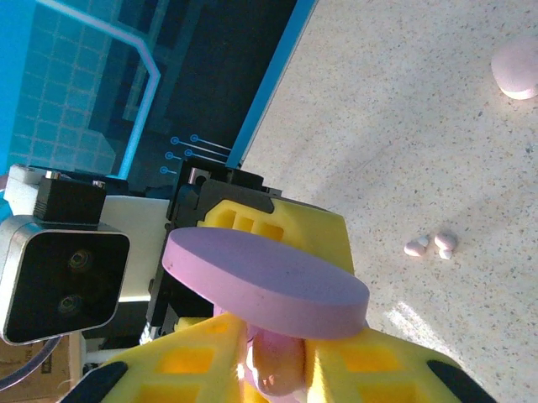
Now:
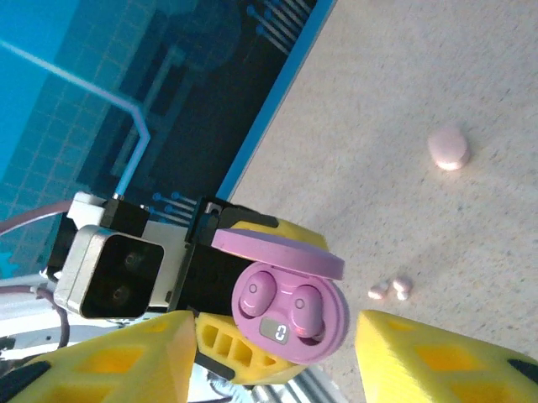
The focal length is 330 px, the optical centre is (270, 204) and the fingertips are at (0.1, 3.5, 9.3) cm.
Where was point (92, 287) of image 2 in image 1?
[16, 303]
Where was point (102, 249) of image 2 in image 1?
[24, 255]
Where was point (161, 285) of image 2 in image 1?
[138, 276]
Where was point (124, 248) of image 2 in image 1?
[65, 247]
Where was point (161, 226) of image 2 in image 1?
[132, 202]
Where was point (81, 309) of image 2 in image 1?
[5, 331]
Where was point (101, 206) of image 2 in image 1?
[36, 186]
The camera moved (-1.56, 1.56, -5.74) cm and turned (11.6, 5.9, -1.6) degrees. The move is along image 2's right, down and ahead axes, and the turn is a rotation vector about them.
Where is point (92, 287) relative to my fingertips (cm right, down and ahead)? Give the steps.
In image 1: (16, 303)
Lens distortion: small
Without the rotation = (16, 303) rotated by (-11.6, -5.9, 1.6) degrees = (-75, 387)
Parallax in x = -75 - 92 = -167 px
Pixels from centre = -75 - 270 = -345 px
Depth = (focal length · move right - pixels from centre · move ahead) / parallax = (330 · (-1.56) - (-345) · (-5.74)) / (-167) = (-514.8 - 1980.3) / (-167) = -2495.1 / (-167) = 14.9 cm
Right of the camera = (x - centre x) · depth / focal length = (92 - 270) · 14.9 / 330 = -8.0 cm
Down from the camera = (y - centre y) · depth / focal length = (287 - 204) · 14.9 / 330 = 3.7 cm
Offset = (right, down, depth) - fingertips = (-8.0, 3.7, 14.9) - (0.1, 3.5, 9.3) = (-8.1, 0.2, 5.6) cm
If I closed now, would that point be between the fingertips? no
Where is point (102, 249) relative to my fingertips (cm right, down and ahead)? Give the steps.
In image 1: (24, 255)
Lens distortion: small
Without the rotation = (24, 255) rotated by (-11.6, -5.9, 1.6) degrees = (-52, 326)
Parallax in x = -52 - 102 = -154 px
Pixels from centre = -52 - 270 = -322 px
Depth = (focal length · move right - pixels from centre · move ahead) / parallax = (330 · (-1.56) - (-322) · (-5.74)) / (-154) = (-514.8 - 1848.28) / (-154) = -2363.08 / (-154) = 15.3 cm
Right of the camera = (x - centre x) · depth / focal length = (102 - 270) · 15.3 / 330 = -7.8 cm
Down from the camera = (y - centre y) · depth / focal length = (249 - 204) · 15.3 / 330 = 2.1 cm
Offset = (right, down, depth) - fingertips = (-7.8, 2.1, 15.3) - (0.1, 3.5, 9.3) = (-7.9, -1.4, 6.0) cm
If I closed now, would that point be between the fingertips? no
